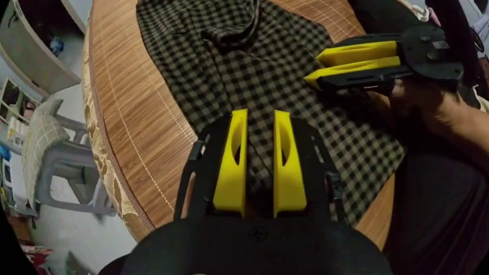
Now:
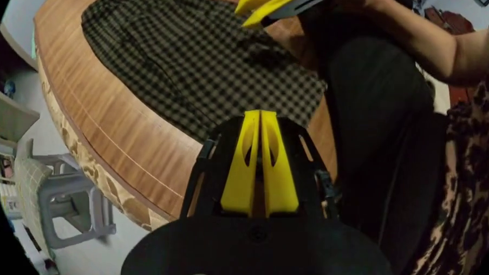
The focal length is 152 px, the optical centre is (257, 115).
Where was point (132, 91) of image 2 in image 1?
[172, 91]
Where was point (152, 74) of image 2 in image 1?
[202, 80]
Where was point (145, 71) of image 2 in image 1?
[194, 73]
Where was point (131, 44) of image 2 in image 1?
[185, 39]
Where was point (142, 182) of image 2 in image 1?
[153, 204]
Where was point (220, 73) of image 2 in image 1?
[286, 99]
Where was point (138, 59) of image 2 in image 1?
[189, 58]
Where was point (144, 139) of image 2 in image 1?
[170, 155]
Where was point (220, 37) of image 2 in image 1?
[292, 55]
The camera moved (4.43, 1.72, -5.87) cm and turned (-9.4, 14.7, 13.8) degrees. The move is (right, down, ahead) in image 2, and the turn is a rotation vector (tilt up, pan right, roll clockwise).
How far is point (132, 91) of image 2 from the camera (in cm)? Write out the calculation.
Same point in image 1: (172, 91)
Lens distortion: too large to triangulate
Depth by eye: about 22.3 cm
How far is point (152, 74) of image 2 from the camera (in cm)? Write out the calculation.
Same point in image 1: (202, 80)
Lens distortion: too large to triangulate
Depth by eye: about 23.5 cm
